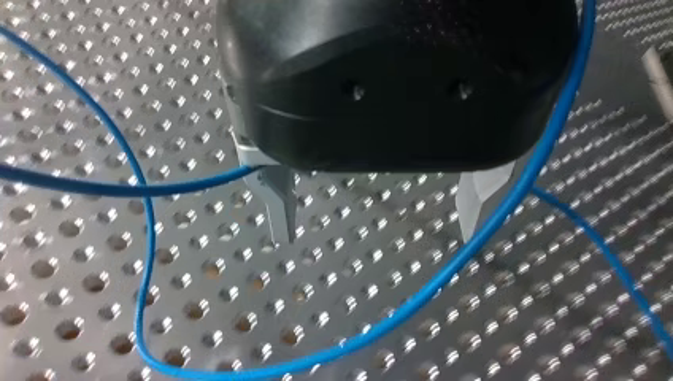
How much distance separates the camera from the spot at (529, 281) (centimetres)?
Its depth is about 25 cm.
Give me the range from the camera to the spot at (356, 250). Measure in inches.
Around 9 in.
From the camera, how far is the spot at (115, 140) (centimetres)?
Looks like 23 cm.
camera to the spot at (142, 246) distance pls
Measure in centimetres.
About 20 cm from the camera.
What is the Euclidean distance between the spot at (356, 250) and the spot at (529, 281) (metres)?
About 0.09 m.
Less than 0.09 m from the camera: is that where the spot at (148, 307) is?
no
